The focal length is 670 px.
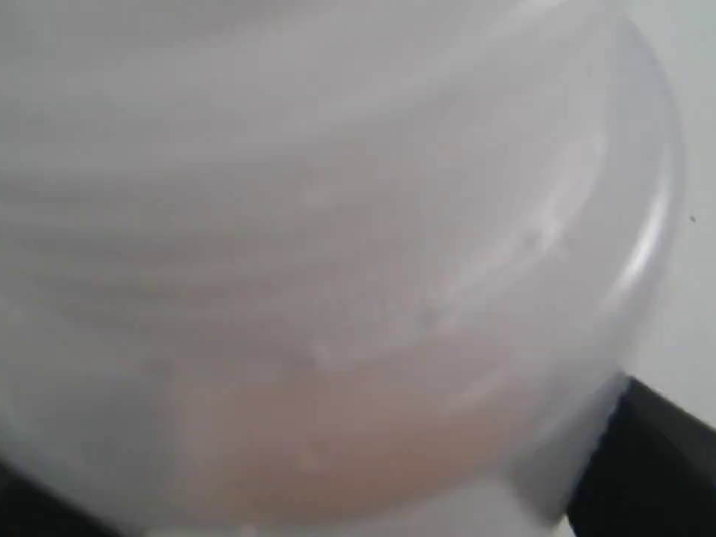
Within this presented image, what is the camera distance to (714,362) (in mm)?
224

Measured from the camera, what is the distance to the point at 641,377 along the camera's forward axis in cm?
22.6

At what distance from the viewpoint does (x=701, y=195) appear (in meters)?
0.261

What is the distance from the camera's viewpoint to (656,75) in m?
0.302

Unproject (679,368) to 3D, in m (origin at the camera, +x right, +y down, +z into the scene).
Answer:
(0.107, 0.033, 0.225)

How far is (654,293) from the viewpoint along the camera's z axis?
0.805 ft

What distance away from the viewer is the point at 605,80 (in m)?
0.310

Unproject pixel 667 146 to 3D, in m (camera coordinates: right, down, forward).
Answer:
(0.130, -0.051, 0.282)

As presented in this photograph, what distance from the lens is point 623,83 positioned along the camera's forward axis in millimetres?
307

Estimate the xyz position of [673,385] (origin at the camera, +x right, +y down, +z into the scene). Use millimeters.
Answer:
(104, 39, 222)

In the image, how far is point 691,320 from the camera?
23.4 cm

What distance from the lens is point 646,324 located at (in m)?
0.238
